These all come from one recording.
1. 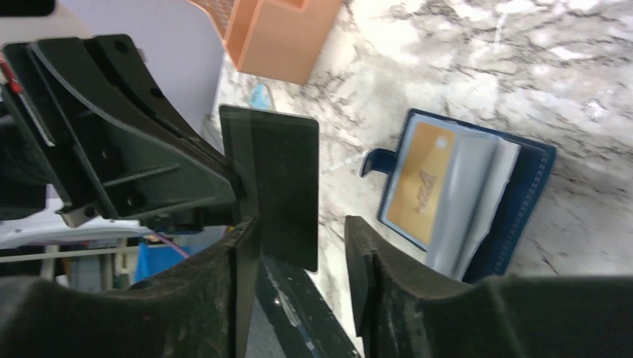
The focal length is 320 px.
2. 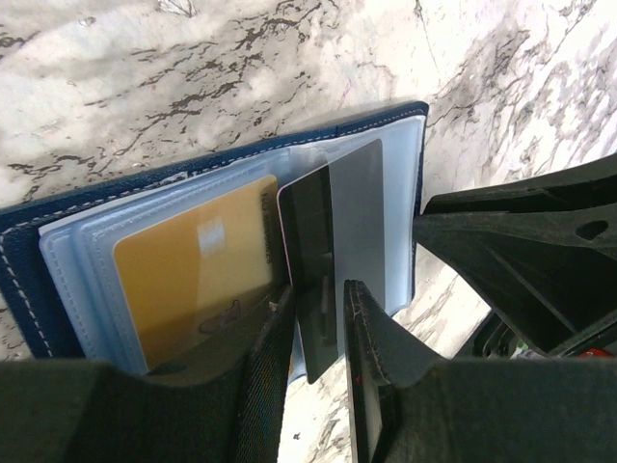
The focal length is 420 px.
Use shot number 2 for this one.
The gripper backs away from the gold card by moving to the right.
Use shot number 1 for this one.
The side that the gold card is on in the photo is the right.
